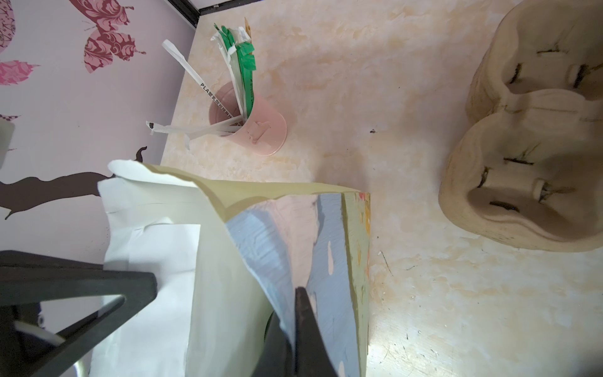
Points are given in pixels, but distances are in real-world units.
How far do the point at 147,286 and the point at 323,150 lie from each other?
31.2 centimetres

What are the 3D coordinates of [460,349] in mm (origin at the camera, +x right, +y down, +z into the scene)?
(209, 199, 262)

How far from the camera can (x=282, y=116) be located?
1.383 feet

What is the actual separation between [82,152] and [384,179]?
0.655 meters

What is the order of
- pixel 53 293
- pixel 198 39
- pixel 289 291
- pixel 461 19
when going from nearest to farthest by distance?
pixel 289 291
pixel 53 293
pixel 461 19
pixel 198 39

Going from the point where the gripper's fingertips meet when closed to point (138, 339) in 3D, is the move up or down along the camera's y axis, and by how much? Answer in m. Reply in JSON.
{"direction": "down", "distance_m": 0.047}

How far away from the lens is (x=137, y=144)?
0.586 meters

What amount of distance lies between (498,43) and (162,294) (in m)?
0.350

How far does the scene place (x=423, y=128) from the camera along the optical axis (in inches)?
12.59

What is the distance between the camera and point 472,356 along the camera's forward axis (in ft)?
0.841

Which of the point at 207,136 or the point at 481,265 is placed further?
the point at 207,136

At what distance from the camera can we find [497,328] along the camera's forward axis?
25.2cm

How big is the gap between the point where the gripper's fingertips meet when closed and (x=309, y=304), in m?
0.017

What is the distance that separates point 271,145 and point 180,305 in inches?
11.51

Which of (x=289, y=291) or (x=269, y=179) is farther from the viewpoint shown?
(x=269, y=179)

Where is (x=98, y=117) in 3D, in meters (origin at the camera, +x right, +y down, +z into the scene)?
(-0.466, -0.137, 0.507)

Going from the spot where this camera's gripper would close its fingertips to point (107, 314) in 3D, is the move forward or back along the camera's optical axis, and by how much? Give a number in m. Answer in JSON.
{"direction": "forward", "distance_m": 0.024}

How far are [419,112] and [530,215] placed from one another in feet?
0.601

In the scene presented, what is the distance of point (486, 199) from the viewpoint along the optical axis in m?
0.216

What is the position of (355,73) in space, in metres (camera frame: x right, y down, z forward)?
(0.113, -0.178, 0.381)

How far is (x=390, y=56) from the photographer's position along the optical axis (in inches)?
14.12

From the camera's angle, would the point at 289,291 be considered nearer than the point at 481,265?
Yes

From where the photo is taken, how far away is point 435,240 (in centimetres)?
29.1

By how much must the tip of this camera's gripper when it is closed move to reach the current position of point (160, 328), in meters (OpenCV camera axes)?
(-0.086, 0.043, 0.046)

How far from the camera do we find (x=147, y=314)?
13.9 centimetres

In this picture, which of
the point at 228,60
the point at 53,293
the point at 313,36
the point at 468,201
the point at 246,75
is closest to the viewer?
the point at 53,293

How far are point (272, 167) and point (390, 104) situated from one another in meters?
0.235
